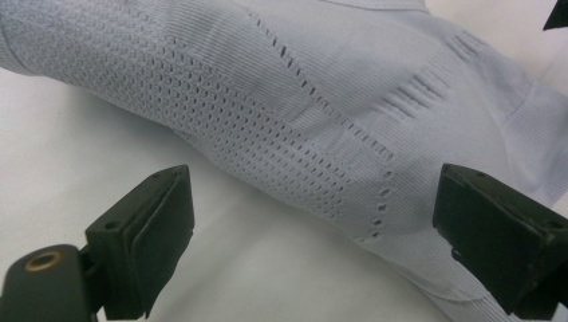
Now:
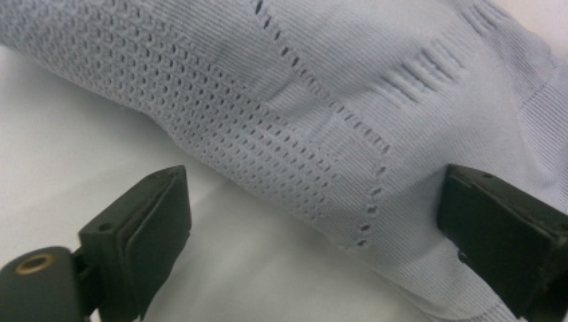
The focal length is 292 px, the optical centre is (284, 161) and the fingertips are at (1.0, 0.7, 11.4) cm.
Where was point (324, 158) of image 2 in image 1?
[339, 167]
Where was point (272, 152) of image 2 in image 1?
[295, 163]
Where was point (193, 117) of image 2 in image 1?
[230, 137]
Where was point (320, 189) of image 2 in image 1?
[337, 193]
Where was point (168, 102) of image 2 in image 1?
[211, 126]
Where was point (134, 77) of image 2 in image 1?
[186, 108]
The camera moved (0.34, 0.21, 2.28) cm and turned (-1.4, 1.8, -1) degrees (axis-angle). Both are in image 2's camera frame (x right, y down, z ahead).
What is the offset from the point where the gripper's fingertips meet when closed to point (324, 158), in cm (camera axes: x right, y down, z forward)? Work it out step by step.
In image 1: (339, 167)
Lens distortion: small
With the camera's turn undone = (339, 167) rotated by (1.4, -1.8, 1) degrees = (329, 161)
Parallax in x = 329 - 324 = 5 px, too small to triangulate
Estimated depth ≈ 8.3 cm
Right of the camera = (x - centre x) · depth / focal length = (324 - 284) · 8.3 / 292 = 1.1 cm
Down from the camera = (y - centre y) · depth / focal length = (158 - 161) · 8.3 / 292 = -0.1 cm
Offset = (right, down, depth) - fingertips = (1.1, -0.1, 8.3) - (1.0, 0.7, 11.4) = (0.1, -0.8, -3.1) cm
Would the fingertips close on that exact spot? maybe
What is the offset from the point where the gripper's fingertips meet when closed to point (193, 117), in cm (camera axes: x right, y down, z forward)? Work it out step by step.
In image 1: (230, 137)
Lens distortion: small
With the camera's turn undone = (230, 137) rotated by (1.4, -1.8, 1) degrees = (221, 129)
Parallax in x = 221 - 193 = 28 px
Pixels from centre = 221 - 284 = -63 px
Depth = (focal length · move right - pixels from centre · move ahead) / parallax = (292 · 0.34 - (-63) · 2.28) / 28 = (99.28 - (-143.64)) / 28 = 242.92 / 28 = 8.7 cm
Right of the camera = (x - centre x) · depth / focal length = (193 - 284) · 8.7 / 292 = -2.7 cm
Down from the camera = (y - centre y) · depth / focal length = (117 - 161) · 8.7 / 292 = -1.3 cm
Offset = (right, down, depth) - fingertips = (-2.7, -1.3, 8.7) - (1.0, 0.7, 11.4) = (-3.7, -2.0, -2.7) cm
Would the fingertips close on that exact spot? no
